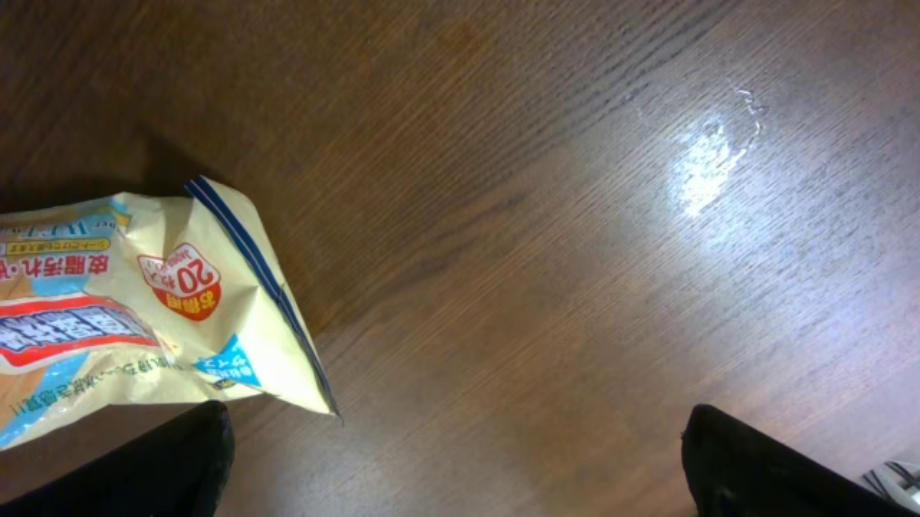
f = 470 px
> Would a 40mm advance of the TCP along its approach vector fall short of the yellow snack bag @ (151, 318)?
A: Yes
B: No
A: Yes
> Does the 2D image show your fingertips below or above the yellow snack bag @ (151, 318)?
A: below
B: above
A: below
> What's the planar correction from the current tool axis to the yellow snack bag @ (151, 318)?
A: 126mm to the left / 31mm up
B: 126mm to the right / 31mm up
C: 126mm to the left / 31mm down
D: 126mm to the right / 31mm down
C: 126mm to the left / 31mm down
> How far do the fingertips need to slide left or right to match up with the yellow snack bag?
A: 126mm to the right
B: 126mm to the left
B: 126mm to the left
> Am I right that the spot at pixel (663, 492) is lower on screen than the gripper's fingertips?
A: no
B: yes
B: yes
